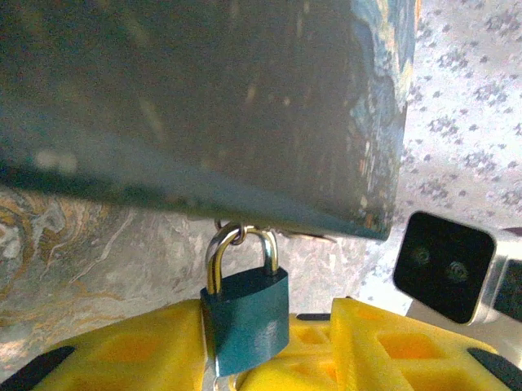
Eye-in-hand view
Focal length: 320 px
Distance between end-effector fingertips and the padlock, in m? 0.010 metres
